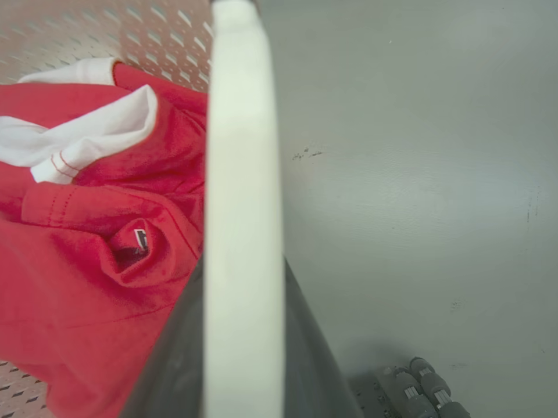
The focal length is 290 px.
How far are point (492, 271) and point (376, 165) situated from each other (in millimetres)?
155

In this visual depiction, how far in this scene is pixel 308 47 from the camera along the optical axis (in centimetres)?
32.2

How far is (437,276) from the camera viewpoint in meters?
0.29

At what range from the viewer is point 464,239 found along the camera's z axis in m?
0.30

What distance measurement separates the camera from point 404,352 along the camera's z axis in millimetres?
286

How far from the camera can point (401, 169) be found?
1.031 ft

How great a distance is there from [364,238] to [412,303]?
8.1cm

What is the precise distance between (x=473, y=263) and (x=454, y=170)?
0.310 ft

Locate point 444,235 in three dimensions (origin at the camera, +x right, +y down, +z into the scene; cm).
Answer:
(16.5, 2.7, 29.8)

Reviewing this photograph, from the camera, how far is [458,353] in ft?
0.94

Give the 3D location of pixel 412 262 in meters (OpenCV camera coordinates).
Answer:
(0.136, 0.055, 0.299)

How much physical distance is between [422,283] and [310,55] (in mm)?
267

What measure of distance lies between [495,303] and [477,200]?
0.10 metres

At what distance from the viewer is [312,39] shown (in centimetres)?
32.1

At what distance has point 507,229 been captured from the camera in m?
0.29

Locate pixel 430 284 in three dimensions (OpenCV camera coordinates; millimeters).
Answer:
(153, 77, 294)

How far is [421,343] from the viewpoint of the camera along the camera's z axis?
0.939 ft
